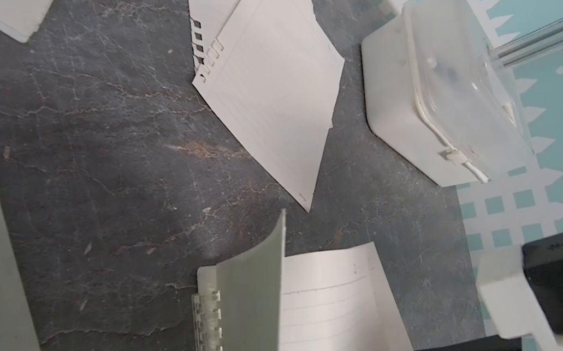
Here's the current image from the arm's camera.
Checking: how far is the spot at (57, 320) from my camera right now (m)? 0.160 meters, roughly.
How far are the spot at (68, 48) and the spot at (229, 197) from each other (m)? About 0.127 meters, straight-line.
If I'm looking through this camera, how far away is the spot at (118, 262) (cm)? Roughly 18.7 centimeters from the viewpoint.
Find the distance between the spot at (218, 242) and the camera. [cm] About 23.9 centimeters.
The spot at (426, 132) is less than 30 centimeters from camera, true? No.
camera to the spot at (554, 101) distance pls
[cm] It's about 69.6 centimeters away.
